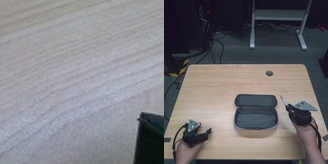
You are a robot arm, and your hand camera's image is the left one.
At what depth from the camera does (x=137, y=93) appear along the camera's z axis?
13.6 centimetres

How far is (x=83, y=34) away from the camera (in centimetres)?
14.7

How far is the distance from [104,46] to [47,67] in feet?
0.083

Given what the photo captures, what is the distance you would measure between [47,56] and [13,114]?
0.029 meters

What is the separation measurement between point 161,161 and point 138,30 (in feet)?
0.260

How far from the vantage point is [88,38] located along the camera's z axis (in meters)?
0.147

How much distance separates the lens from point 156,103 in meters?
0.135

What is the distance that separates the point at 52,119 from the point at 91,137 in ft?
0.047

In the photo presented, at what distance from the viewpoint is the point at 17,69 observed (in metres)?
0.131

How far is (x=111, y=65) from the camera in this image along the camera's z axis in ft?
0.462

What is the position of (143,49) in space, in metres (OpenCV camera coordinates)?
(0.023, -0.012, 0.149)

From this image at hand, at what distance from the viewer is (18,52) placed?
0.135 metres

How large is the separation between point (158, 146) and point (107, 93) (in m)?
0.048

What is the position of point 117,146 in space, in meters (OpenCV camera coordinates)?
(0.011, 0.022, 0.121)

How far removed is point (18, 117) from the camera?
11.9 centimetres

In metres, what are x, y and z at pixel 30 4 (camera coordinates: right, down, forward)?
(-0.022, -0.033, 0.152)

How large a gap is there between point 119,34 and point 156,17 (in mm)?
20

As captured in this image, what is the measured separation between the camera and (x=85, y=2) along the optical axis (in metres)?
0.159
